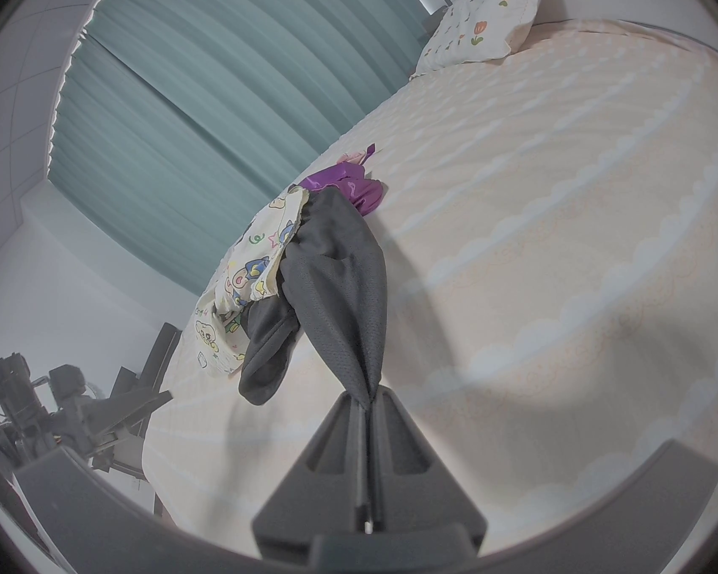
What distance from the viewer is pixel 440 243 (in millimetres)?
175

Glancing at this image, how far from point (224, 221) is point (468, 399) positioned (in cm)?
201.6

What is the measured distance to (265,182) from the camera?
1.430 meters

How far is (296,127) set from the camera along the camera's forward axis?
118.2 cm

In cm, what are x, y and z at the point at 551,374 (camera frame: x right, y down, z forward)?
(9.3, 4.4, 8.1)

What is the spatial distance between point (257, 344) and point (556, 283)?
0.261 meters

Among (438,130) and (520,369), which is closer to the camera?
(520,369)

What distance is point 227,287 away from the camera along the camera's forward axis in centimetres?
27.5

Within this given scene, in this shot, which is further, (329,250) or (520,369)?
(329,250)

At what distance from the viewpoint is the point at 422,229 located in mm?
200

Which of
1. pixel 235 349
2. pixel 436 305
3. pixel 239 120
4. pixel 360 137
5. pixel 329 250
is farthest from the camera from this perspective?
pixel 239 120

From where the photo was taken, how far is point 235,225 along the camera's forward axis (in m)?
1.654

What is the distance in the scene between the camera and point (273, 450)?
17.3 cm

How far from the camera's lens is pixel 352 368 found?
9.4cm

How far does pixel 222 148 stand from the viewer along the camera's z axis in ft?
3.939

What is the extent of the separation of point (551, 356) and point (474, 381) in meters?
0.042

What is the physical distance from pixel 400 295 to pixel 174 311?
275.7 cm

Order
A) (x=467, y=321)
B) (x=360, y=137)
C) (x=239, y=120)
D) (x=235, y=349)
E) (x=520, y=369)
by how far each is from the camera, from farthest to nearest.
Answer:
(x=239, y=120) > (x=360, y=137) > (x=235, y=349) > (x=467, y=321) > (x=520, y=369)

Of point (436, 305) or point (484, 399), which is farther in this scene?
point (436, 305)

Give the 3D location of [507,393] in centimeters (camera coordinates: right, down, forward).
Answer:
(7.5, 5.4, 9.2)

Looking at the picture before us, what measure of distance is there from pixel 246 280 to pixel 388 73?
1.509 m

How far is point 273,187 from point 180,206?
2.836ft

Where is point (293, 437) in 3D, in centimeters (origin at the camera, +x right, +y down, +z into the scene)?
(-5.7, 13.2, 16.7)
